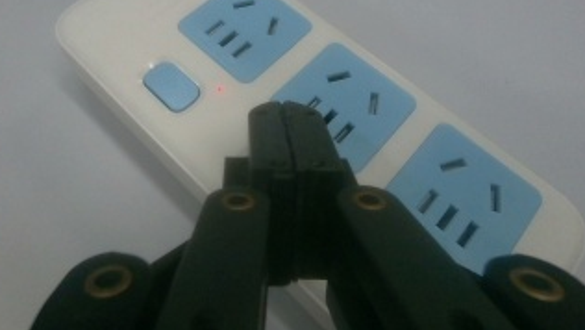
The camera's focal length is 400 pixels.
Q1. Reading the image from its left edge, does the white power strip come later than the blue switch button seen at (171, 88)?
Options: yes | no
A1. yes

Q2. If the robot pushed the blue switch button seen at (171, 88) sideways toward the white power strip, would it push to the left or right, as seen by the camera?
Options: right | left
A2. right

